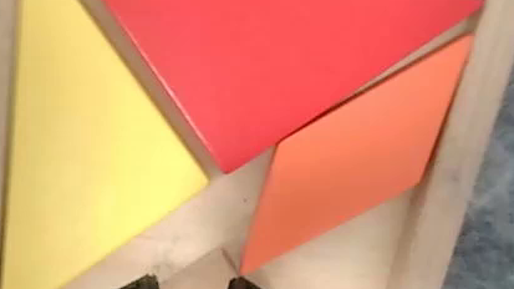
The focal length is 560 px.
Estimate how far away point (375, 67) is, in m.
0.127
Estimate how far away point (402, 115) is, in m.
0.130
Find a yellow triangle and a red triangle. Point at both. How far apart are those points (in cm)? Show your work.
Yellow triangle: at (80, 156), depth ~ 13.6 cm
Red triangle: at (253, 31), depth ~ 12.6 cm
Difference in the image plane ~ 4.9 cm
Depth difference = 13.6 - 12.6 = 1.0 cm
Straight-line distance = sqrt(difference in the image plane**2 + depth difference**2) = sqrt(4.9**2 + 1.0**2) = 5.0 cm
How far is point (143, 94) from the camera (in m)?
0.131
